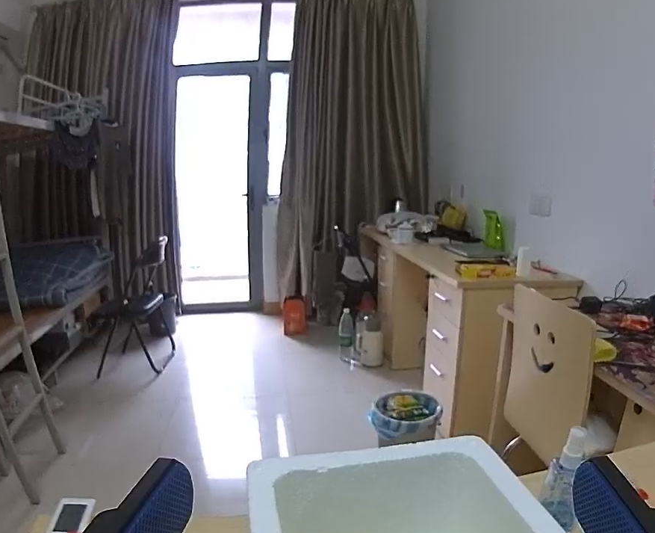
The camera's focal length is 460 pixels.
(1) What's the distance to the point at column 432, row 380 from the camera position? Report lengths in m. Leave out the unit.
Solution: 1.93
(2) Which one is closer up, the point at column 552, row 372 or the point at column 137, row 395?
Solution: point at column 552, row 372
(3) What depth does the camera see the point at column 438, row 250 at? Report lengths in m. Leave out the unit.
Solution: 2.35
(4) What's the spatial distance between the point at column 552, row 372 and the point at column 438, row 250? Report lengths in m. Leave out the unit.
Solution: 1.42
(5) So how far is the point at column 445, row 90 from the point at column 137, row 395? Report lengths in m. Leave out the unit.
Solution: 2.83
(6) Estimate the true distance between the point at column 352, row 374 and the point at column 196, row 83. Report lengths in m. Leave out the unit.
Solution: 2.60
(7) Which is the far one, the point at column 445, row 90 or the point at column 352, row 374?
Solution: point at column 445, row 90
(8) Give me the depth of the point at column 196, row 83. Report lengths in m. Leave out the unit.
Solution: 3.45
